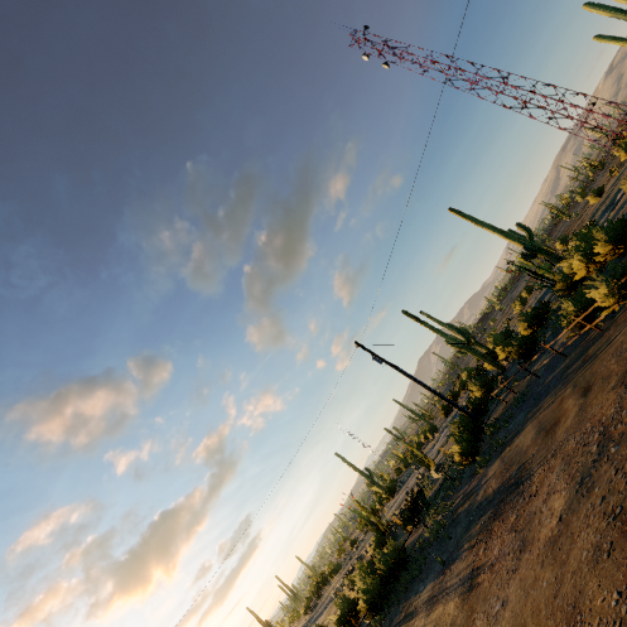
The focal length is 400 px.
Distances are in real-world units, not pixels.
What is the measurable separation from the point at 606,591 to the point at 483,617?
4.12m

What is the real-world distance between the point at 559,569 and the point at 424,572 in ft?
35.4

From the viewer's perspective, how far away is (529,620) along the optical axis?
22.0 feet

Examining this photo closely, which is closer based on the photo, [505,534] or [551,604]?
[551,604]

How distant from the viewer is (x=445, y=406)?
60.1 m

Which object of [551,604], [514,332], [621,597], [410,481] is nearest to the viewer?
[621,597]

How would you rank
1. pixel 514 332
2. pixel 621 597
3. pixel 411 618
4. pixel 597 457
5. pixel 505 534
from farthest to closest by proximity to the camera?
pixel 514 332 → pixel 411 618 → pixel 505 534 → pixel 597 457 → pixel 621 597

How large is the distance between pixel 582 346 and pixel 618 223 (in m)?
6.69

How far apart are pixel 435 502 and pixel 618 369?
13.9 m

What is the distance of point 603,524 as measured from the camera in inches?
250

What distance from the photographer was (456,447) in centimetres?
2046

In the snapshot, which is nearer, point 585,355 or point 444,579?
point 444,579

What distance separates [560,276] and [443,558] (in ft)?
58.4

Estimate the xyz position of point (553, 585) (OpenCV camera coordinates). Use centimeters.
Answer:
(403, 458, 662)

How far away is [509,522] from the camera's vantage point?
10.6m

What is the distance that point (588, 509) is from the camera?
23.3 feet

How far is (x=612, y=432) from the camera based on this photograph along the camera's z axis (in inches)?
325

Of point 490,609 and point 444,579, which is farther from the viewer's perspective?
point 444,579

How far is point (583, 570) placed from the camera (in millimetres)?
6087

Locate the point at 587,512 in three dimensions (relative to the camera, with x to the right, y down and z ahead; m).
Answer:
(4.89, 3.56, 7.05)

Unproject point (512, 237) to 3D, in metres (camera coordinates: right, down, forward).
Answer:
(13.15, -4.91, 26.47)

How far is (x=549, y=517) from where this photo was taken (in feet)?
27.7

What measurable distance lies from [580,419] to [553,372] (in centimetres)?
694
